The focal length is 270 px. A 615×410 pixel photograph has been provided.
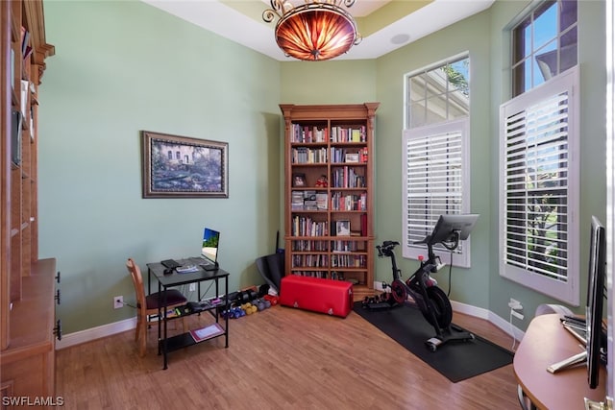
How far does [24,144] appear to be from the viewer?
5.76ft

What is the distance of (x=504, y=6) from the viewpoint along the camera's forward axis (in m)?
2.86

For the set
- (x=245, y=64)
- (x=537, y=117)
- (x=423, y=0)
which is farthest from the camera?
(x=245, y=64)

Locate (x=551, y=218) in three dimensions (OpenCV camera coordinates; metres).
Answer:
(2.09, 0.12, 2.31)

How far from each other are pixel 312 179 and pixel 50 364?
3577 millimetres

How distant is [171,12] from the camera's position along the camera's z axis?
10.3 feet

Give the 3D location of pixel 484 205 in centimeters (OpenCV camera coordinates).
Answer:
(205, 0, 312)

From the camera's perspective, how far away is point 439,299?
2670mm

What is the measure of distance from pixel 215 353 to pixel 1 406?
176cm

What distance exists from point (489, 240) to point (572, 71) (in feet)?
5.78

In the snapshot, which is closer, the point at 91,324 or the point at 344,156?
the point at 91,324

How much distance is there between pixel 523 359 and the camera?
1115mm

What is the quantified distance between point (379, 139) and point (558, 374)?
3.60 m

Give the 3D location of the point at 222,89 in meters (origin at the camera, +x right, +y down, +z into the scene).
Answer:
(-1.14, -1.55, 3.62)

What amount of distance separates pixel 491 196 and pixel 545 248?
85 centimetres

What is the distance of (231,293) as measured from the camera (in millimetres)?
3684

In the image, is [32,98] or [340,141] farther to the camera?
[340,141]

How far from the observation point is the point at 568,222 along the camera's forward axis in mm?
2131

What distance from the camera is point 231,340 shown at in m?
2.71

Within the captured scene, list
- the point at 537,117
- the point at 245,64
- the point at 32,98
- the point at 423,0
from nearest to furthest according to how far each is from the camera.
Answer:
the point at 32,98 < the point at 537,117 < the point at 423,0 < the point at 245,64

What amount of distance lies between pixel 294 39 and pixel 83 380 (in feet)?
10.0

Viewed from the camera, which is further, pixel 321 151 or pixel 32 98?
pixel 321 151

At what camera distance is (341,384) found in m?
2.05
